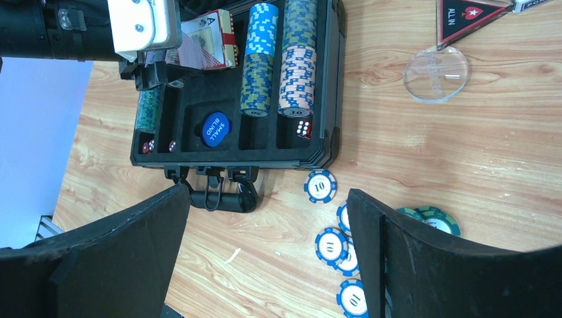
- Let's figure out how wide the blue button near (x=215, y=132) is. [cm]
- It measures about 4.6 centimeters.
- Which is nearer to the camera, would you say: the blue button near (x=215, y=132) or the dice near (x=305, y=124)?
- The dice is the nearer one.
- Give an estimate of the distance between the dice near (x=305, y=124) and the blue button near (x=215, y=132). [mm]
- Close to 140 millimeters.
